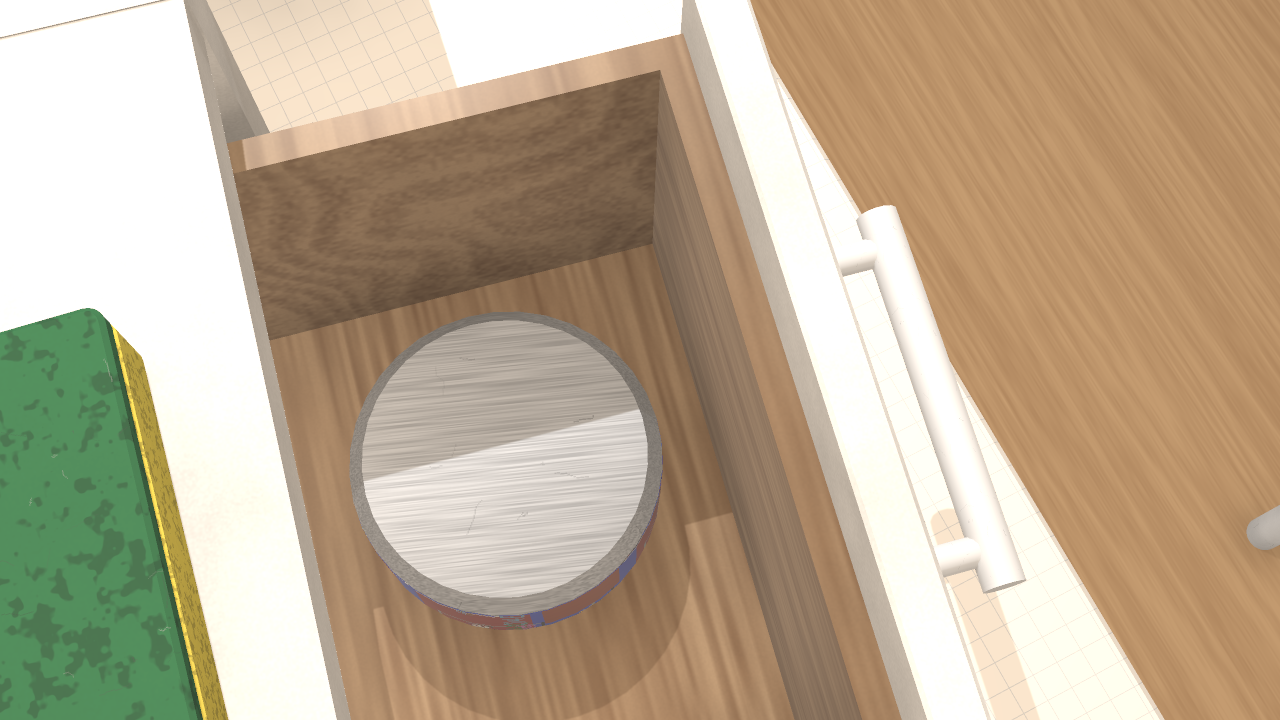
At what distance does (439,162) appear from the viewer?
394 mm

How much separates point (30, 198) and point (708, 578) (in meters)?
0.218

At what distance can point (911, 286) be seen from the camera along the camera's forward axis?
403 millimetres

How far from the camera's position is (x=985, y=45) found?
148.3 cm

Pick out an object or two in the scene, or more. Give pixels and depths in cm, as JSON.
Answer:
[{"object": "can", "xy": [507, 469], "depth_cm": 42.7}]

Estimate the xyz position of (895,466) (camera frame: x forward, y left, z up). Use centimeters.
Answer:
(32.3, -5.2, -2.2)

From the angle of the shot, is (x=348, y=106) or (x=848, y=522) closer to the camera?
(x=848, y=522)

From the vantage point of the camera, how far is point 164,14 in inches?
13.03

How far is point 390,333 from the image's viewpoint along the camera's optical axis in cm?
47.6

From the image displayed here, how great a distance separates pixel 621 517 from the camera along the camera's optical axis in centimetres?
42.3

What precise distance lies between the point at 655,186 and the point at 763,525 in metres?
0.102

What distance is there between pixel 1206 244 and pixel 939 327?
25.6 cm

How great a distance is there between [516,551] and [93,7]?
0.568ft

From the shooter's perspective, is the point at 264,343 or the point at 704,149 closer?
the point at 264,343

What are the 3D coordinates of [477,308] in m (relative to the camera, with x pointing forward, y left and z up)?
(0.478, 0.049, 0.015)

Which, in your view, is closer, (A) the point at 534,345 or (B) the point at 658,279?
(A) the point at 534,345

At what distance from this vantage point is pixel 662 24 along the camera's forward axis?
532 mm

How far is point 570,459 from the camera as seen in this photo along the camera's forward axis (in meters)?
0.428
